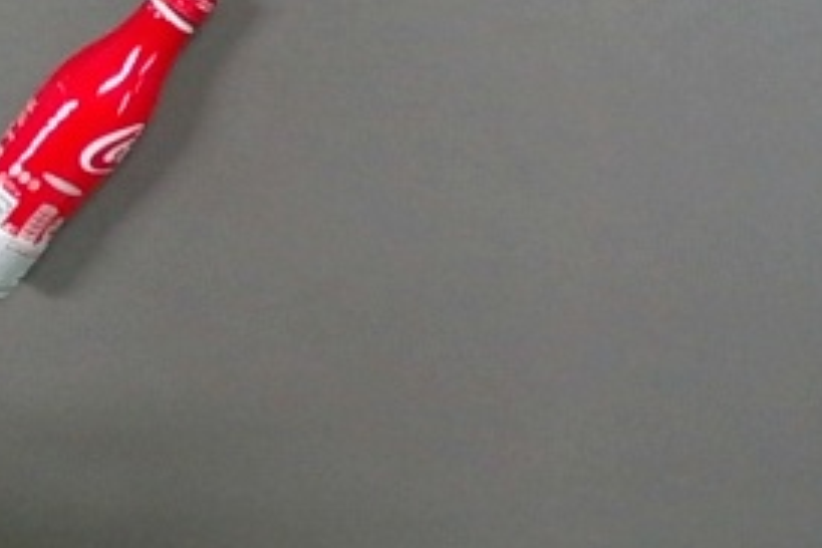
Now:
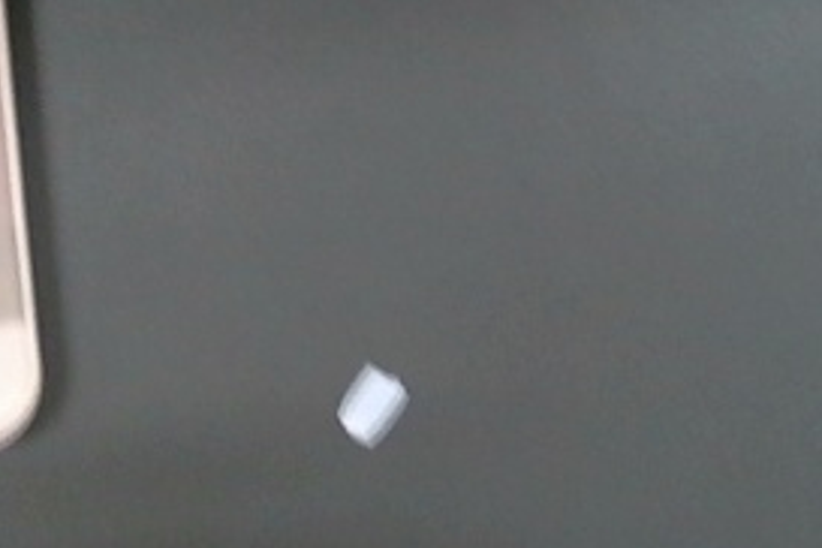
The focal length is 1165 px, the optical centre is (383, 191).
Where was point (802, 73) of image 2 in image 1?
out of view
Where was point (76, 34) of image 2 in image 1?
out of view
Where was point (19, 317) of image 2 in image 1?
out of view
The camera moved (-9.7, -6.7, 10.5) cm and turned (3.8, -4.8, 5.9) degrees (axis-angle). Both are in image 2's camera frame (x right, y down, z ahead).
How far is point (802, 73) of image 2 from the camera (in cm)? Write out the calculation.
Match in image 1: out of view, so can't triangulate
Depth ≈ 48.8 cm
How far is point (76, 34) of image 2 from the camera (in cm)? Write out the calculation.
Match in image 1: out of view, so can't triangulate
Depth ≈ 51.0 cm
